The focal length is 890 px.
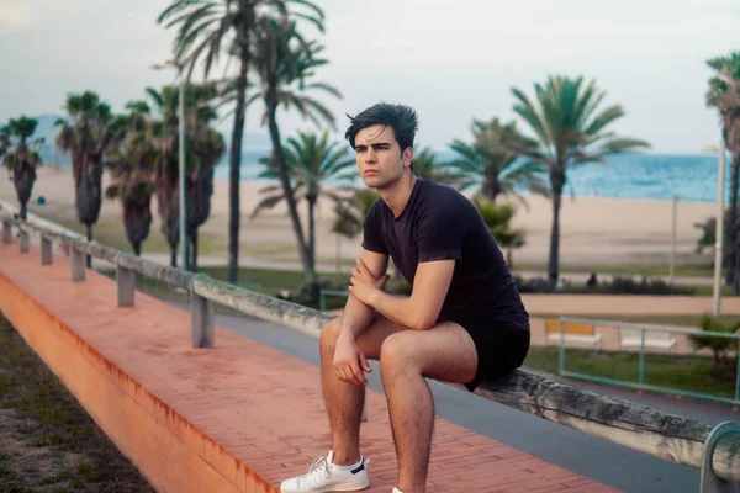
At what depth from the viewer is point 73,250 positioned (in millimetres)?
9586

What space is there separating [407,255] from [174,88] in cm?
4244

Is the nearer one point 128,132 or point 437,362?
point 437,362

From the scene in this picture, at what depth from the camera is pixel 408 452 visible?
2865mm

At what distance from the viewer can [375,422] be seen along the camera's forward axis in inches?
173

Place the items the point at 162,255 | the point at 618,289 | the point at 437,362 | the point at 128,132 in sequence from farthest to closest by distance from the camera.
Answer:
the point at 162,255 → the point at 128,132 → the point at 618,289 → the point at 437,362

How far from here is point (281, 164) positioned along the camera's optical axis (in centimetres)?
3544

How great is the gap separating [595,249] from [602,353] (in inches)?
2200

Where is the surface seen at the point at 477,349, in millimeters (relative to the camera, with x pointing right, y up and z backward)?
(378, -361, -3105)

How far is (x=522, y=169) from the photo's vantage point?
40094 mm

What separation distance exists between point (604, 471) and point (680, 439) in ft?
25.7

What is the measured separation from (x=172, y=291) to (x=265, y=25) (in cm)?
1112

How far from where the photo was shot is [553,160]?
37781mm

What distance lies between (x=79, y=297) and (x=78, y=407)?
2.26 metres

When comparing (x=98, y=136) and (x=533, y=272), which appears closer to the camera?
(x=98, y=136)

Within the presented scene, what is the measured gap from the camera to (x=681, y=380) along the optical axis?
16.4 metres

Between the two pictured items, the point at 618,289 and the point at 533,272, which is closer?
the point at 618,289

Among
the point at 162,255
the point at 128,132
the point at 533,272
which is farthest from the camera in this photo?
the point at 162,255

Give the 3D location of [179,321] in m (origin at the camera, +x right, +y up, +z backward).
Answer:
(-1.56, -0.61, -7.25)

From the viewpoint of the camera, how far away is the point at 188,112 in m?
42.5

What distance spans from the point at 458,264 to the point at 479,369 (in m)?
0.39

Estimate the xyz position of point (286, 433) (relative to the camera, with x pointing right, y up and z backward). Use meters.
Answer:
(-0.39, -0.87, -4.14)

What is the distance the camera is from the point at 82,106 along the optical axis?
46625mm
